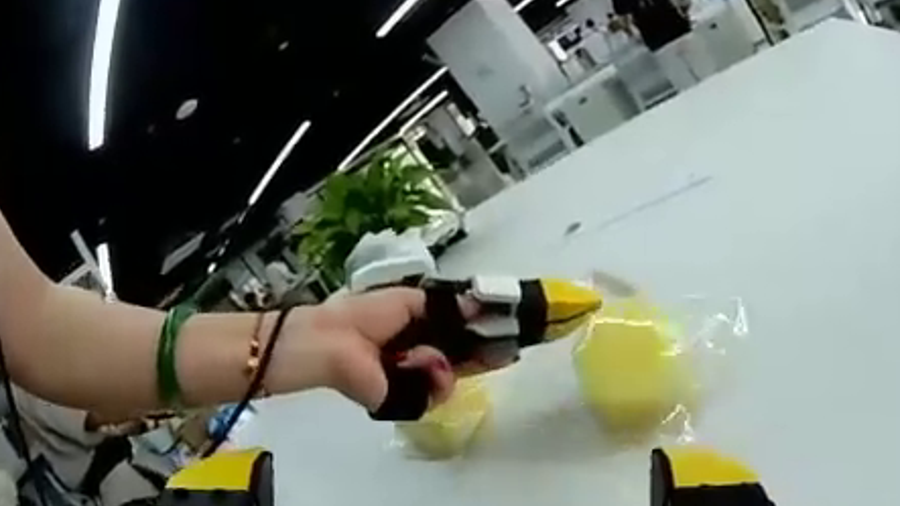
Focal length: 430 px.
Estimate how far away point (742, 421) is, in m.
0.202
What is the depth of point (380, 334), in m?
0.273
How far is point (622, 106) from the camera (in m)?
3.089
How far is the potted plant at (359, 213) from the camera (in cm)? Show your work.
True span ≈ 35.9 cm
Edge pixels: (301, 253), (426, 169)
Apparent span = sqrt((426 - 301)^2 + (253 - 169)^2) = 151 px
Depth = focal length * true span / apparent span = 430 * 35.9 / 151 = 102.2 cm
